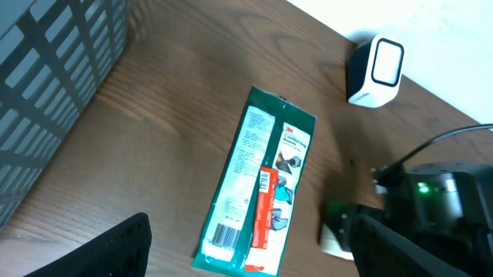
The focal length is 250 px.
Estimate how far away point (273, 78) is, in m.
0.467
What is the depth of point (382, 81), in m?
0.472
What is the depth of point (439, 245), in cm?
24.7
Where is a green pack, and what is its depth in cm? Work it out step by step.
Position in the image: (276, 127)
Endpoints: (221, 176), (294, 199)
Size in the image = √((294 − 221)² + (199 − 176)²) = 77 px
Actual size ≈ 12.9 cm
Distance from the camera = focal length × actual size ÷ size in the image = 250 × 12.9 ÷ 77 = 41.9 cm
